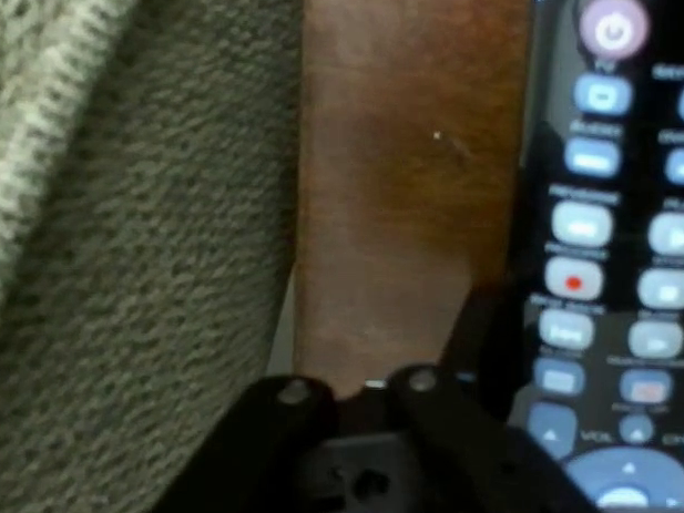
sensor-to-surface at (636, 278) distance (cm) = 12.0
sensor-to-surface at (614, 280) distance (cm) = 12.1
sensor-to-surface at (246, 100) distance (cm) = 15.2
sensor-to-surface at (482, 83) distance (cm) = 14.0
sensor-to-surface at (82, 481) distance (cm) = 12.6
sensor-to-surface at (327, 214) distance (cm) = 16.2
